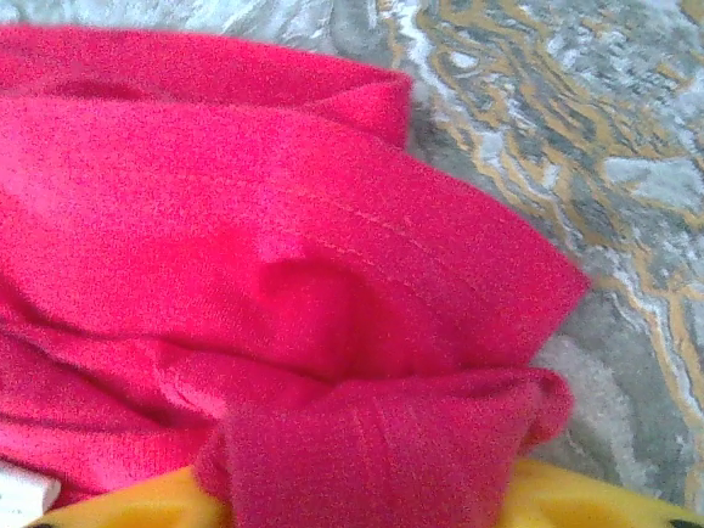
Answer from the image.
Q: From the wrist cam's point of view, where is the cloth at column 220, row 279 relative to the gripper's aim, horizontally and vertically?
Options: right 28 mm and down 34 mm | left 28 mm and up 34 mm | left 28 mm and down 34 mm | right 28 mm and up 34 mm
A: left 28 mm and up 34 mm
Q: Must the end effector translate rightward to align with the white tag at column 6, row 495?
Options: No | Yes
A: No
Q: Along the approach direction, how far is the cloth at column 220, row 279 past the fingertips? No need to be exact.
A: 18 mm
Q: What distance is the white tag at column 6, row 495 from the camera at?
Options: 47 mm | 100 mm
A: 100 mm
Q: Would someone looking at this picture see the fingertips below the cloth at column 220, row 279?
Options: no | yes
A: yes
